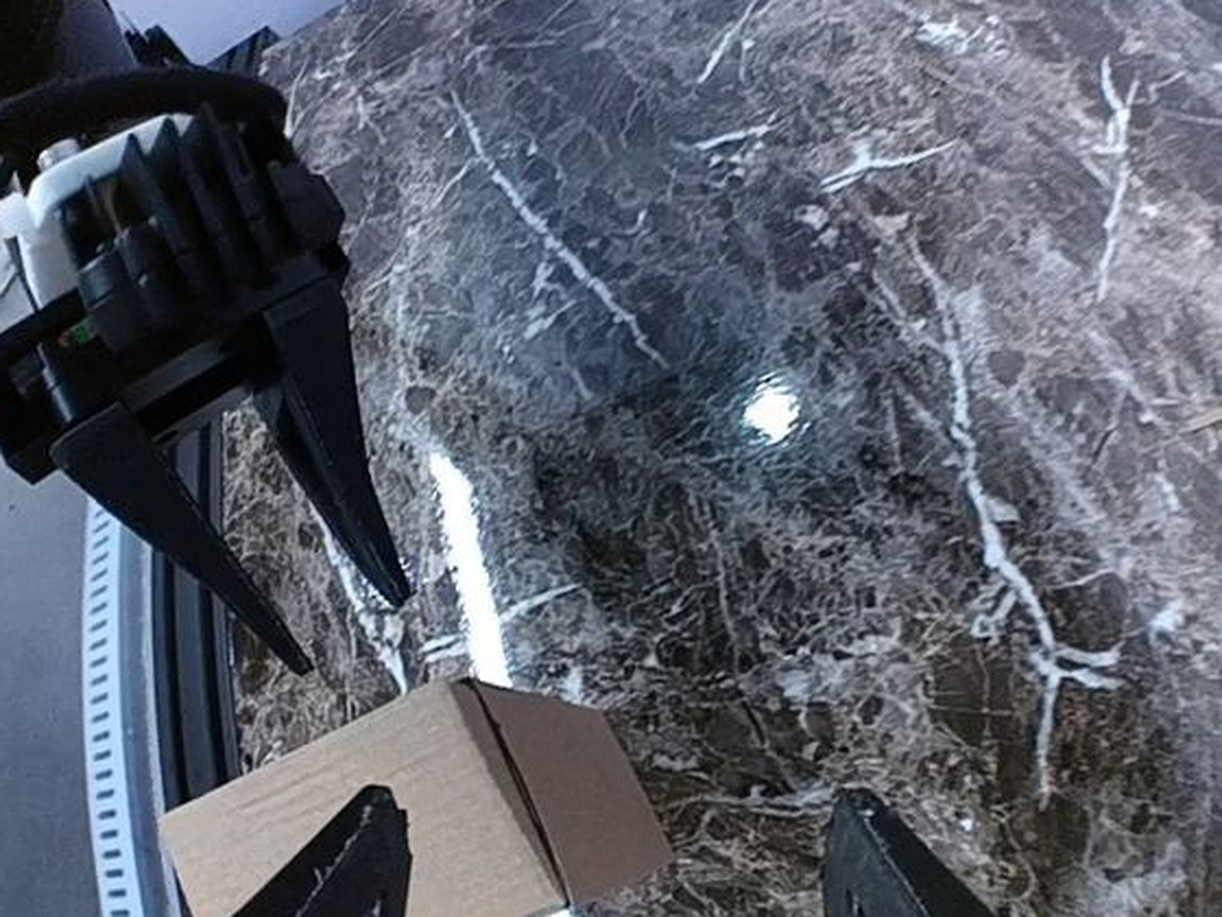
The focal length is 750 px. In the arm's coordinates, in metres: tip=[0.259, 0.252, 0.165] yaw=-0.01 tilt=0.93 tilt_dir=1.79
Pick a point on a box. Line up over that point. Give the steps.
Box: pixel (513, 784)
Where the gripper would land: (757, 798)
Gap right in the image ≈ -0.042 m
Gap up in the image ≈ 0.006 m
Image right, in the arm's axes = (cos(yaw), sin(yaw)) = (cos(-0.01), sin(-0.01)) = (1.000, -0.010)
Image up, in the arm's axes = (-sin(yaw), cos(yaw)) = (0.010, 1.000)
Move = gap right × image right + gap up × image up = -0.042 × (1.000, -0.010) + 0.006 × (0.010, 1.000) = (-0.042, 0.006) m
New position = tip + move = (0.259, 0.252) + (-0.042, 0.006) = (0.217, 0.258) m
Distance to move = √((-0.042)² + 0.006²) = 0.042 m
Lined up to begin with (within 0.02 m)? 0.042 ≥ 0.02, so no
